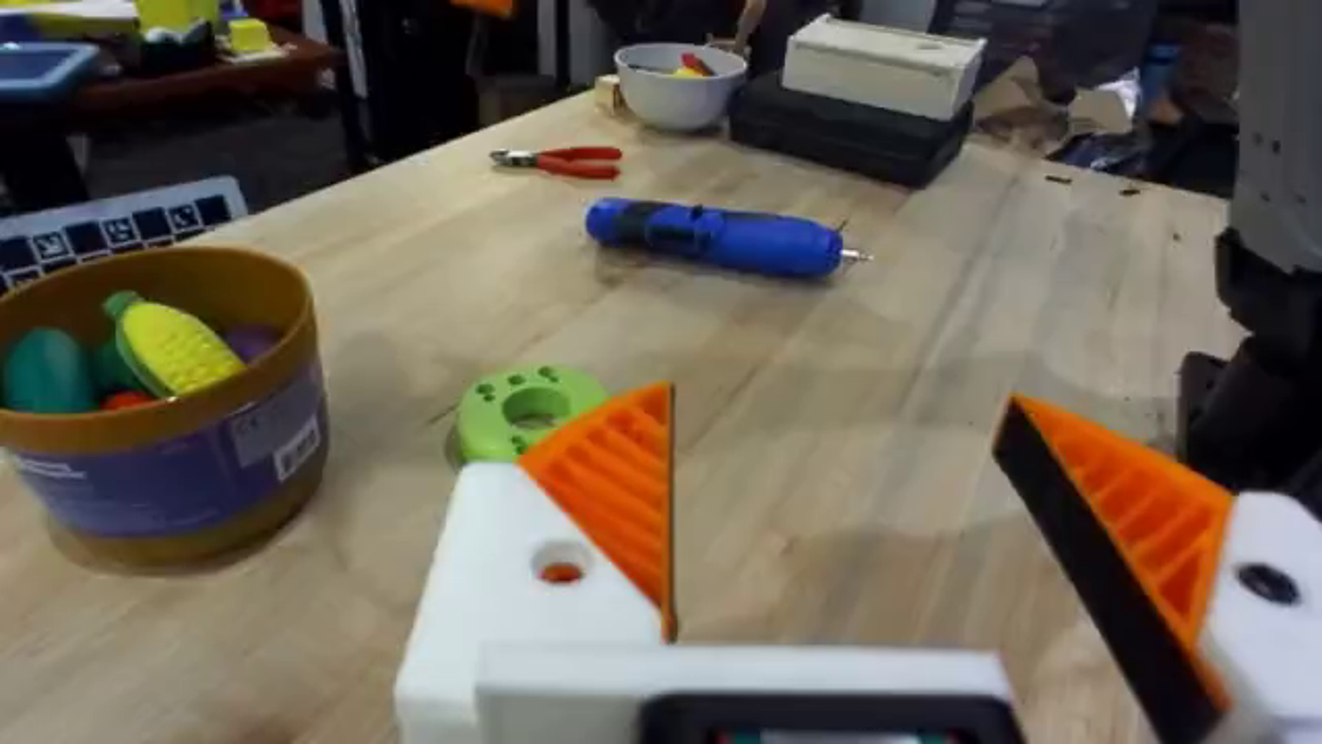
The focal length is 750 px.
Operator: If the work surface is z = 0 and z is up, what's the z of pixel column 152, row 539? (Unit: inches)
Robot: 1.0 inches.
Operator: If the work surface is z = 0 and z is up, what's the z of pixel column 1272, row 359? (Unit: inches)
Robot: 3.2 inches.
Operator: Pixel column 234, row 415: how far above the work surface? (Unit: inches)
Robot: 3.2 inches.
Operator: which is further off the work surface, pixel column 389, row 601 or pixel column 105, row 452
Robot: Pixel column 105, row 452.
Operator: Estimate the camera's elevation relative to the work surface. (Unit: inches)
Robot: 11.2 inches.
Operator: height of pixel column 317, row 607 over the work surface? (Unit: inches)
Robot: 0.0 inches.
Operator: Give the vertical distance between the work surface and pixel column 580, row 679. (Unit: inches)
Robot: 8.3 inches.
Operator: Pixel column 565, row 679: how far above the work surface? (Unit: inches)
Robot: 8.3 inches.
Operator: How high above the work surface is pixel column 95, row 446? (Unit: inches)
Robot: 3.3 inches.
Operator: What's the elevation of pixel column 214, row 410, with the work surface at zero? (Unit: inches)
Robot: 3.4 inches.
